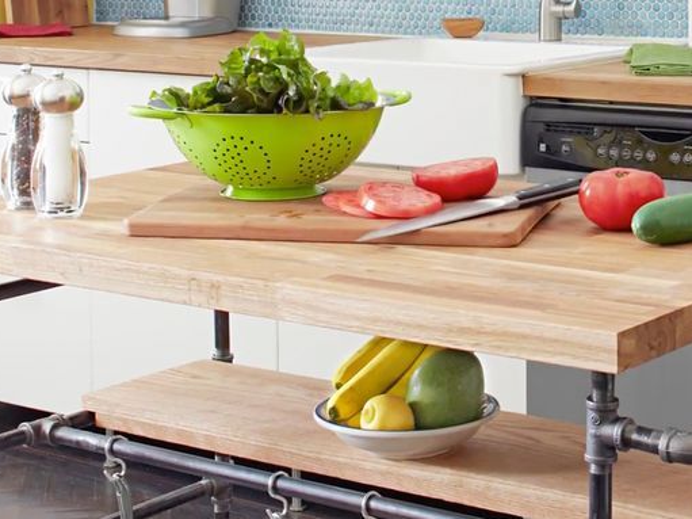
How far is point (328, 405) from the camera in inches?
91.2

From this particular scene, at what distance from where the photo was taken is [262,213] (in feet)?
7.49

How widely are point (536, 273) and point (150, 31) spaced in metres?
2.66

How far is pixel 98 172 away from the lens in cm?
414

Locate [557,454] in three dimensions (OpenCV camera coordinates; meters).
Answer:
(0.28, 0.26, 2.25)

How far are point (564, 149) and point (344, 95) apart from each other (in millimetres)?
1015

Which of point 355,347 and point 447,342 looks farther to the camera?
point 355,347

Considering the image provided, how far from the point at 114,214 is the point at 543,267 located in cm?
68

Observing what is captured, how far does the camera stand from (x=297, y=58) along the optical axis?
2.34 meters

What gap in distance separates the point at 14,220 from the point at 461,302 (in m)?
0.79

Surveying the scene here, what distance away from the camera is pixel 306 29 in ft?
15.4

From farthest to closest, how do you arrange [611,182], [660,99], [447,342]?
[660,99], [611,182], [447,342]

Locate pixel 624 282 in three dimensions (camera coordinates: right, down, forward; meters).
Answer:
(0.32, 0.03, 1.92)

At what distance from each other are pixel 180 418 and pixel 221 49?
1643mm

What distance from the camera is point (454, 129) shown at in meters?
3.46

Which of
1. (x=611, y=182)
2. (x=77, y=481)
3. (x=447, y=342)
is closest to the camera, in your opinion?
(x=447, y=342)

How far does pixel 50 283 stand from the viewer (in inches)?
96.3

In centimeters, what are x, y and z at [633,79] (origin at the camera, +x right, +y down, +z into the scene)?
(56, -35, 325)

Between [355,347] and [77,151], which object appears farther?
[355,347]

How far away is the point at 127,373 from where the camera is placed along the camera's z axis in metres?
4.21

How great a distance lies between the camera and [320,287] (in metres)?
1.94

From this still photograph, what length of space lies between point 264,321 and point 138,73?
663 millimetres

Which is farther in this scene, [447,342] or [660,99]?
[660,99]
